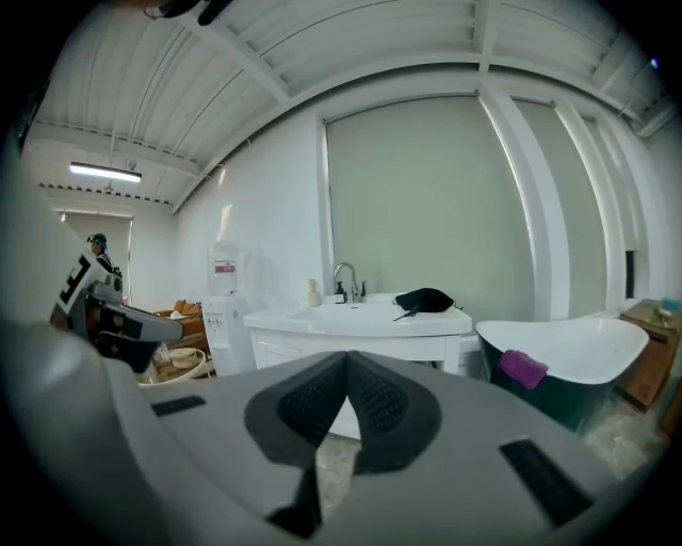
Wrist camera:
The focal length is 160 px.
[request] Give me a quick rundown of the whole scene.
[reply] Wrist-style fisheye view over a grey gripper with black fingers, in a white room with a corrugated ceiling. Ahead is a white sink vanity with a faucet, bottles and a black item on it, with a water dispenser to the left and a bathtub to the right. There are cardboard boxes at the far right and a person in the background on the left.
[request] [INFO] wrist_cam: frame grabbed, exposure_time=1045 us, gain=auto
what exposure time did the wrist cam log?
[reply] The wrist cam logged an exposure time of 1045 us.
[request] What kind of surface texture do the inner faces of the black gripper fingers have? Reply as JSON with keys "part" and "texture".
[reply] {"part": "inner faces of gripper fingers", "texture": "raised grid-like grip pattern"}
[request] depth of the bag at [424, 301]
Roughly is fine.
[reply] about 70 cm
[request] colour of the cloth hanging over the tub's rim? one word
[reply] purple
